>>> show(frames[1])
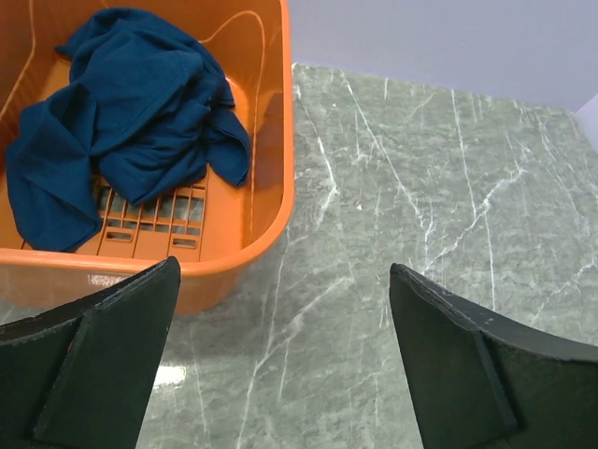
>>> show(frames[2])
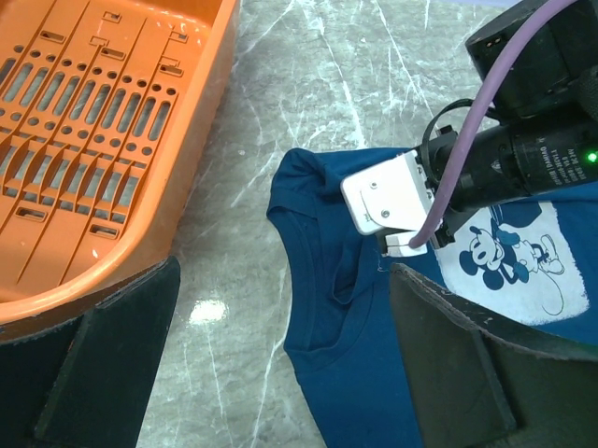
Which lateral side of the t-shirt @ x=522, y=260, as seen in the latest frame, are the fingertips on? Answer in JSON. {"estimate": "left"}
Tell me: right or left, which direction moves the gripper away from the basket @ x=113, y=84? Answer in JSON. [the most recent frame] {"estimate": "right"}
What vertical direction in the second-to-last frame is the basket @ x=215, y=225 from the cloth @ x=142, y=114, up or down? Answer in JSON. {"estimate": "down"}
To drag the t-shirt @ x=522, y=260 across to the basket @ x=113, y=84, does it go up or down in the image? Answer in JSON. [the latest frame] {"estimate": "up"}
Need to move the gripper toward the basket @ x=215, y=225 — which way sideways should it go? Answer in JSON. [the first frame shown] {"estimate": "left"}
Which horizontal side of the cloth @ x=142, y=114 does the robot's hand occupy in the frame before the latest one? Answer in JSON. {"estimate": "right"}
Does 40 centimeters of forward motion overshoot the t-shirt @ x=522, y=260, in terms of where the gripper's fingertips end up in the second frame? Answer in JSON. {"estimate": true}
